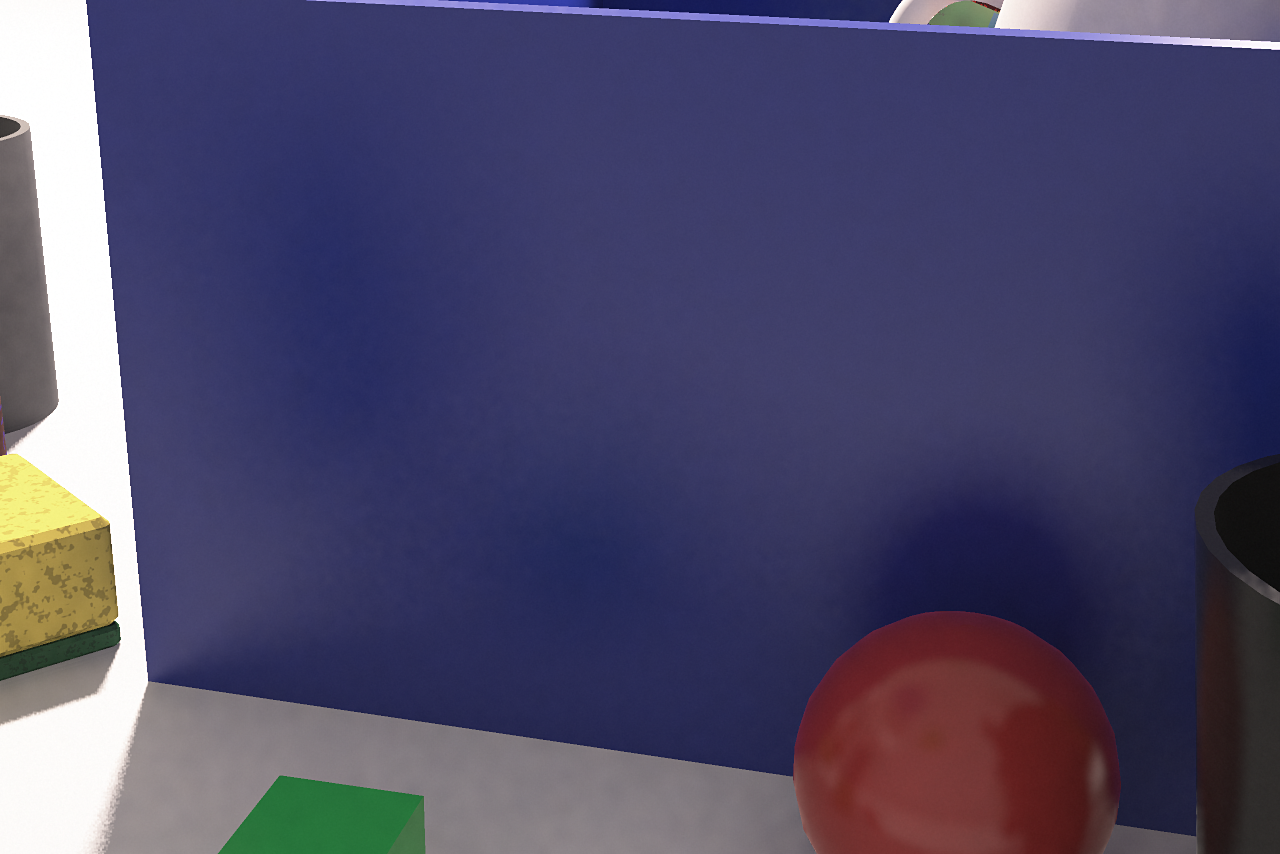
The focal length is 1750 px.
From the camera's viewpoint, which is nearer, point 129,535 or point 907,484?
point 907,484

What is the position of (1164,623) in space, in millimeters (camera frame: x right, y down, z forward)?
(111, 41, 368)

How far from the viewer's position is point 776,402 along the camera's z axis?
37.3 centimetres

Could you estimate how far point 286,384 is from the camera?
401mm

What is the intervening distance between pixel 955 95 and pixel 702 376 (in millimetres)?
80

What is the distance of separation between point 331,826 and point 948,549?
141 millimetres

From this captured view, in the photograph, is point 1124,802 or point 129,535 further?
point 129,535

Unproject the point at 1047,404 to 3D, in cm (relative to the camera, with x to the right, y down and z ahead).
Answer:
(8.4, -0.5, 35.9)

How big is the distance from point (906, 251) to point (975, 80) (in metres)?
0.04

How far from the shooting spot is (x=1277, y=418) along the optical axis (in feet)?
1.14

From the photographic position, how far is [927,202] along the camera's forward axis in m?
0.35

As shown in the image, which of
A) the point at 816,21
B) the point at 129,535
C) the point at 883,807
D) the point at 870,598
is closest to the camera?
the point at 883,807

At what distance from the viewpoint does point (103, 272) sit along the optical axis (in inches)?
31.21

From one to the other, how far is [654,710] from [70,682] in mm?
150

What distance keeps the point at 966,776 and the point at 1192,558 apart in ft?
0.27

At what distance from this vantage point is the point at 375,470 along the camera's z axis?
40.3 cm

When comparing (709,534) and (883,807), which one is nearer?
(883,807)

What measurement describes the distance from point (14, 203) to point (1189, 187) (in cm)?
40.1

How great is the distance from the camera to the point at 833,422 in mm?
371

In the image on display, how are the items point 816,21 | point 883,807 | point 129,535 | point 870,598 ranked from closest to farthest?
point 883,807 < point 816,21 < point 870,598 < point 129,535

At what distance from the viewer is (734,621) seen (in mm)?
393

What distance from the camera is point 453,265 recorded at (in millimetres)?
381

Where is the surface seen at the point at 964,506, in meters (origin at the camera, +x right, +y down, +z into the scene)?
(0.069, 0.017, 0.370)
